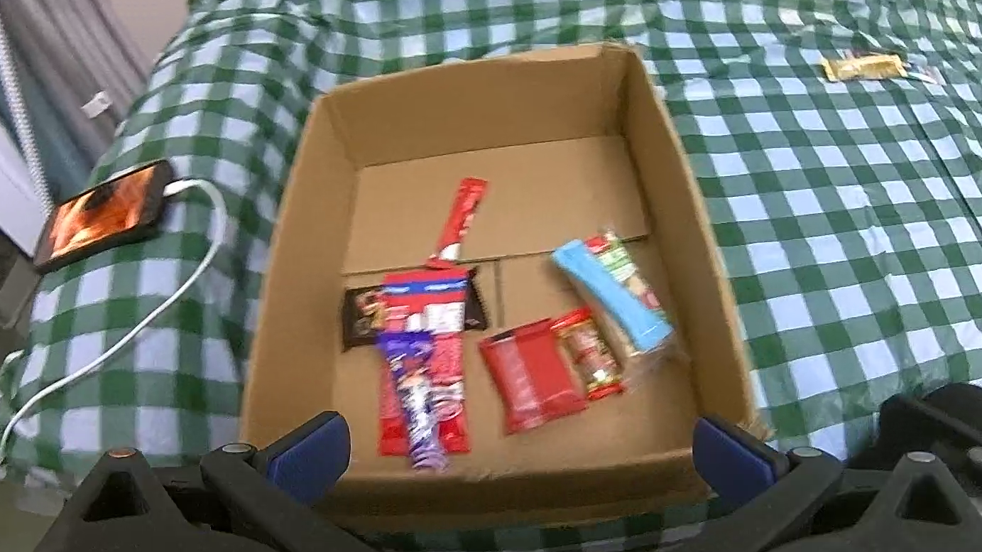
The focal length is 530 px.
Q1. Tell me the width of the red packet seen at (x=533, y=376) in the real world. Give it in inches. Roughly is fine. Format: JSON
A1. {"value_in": 2}

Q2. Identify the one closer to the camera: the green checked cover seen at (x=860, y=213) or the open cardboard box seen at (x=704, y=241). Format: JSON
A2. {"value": "open cardboard box"}

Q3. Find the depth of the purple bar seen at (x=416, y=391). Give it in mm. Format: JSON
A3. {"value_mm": 329}

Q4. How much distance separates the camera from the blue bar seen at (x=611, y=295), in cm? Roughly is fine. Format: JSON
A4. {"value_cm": 36}

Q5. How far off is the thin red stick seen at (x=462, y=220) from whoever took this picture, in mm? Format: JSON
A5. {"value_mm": 446}

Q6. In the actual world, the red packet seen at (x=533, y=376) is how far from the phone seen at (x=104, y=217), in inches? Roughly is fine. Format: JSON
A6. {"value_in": 14}

